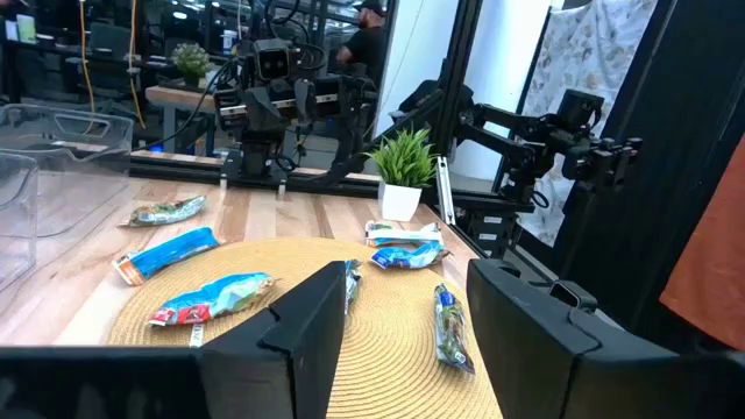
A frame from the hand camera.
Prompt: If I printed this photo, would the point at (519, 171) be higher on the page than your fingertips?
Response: yes

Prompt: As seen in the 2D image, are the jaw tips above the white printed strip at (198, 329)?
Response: yes

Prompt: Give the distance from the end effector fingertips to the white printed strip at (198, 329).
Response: 0.294 m

